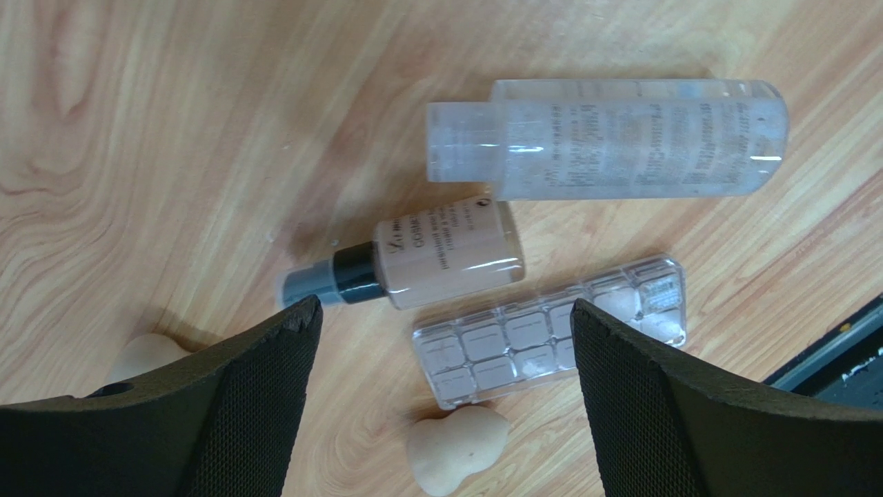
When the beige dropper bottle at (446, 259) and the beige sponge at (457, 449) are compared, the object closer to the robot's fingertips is the beige dropper bottle.
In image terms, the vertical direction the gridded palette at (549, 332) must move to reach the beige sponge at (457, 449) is down.
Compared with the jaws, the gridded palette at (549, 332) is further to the right in the image.
